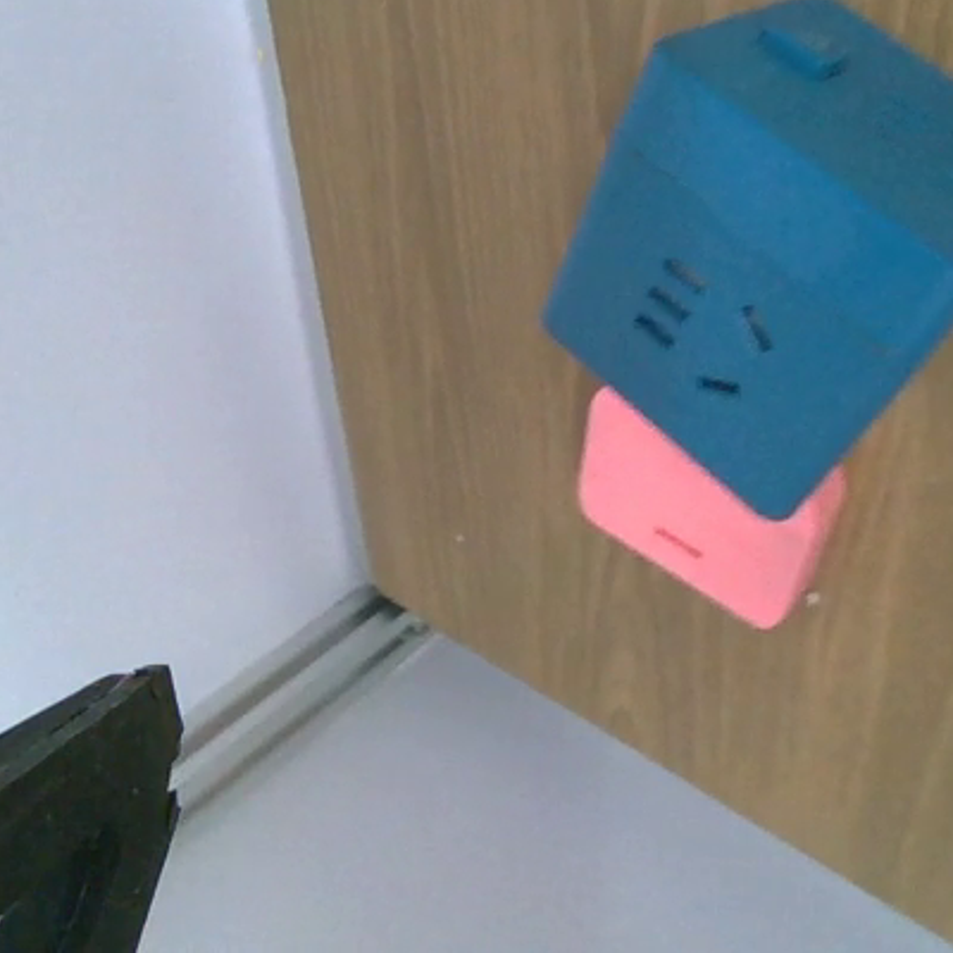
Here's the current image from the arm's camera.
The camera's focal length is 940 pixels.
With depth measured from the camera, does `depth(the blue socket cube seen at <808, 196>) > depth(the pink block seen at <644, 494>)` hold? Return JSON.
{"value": "no"}
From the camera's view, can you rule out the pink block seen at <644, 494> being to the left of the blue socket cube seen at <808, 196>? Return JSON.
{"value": "no"}
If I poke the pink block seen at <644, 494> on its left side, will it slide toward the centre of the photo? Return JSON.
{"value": "no"}
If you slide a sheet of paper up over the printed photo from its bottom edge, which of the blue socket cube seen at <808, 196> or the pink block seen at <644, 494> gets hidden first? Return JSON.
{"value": "the pink block"}
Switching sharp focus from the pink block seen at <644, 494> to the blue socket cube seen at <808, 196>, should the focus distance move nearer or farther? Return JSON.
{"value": "nearer"}
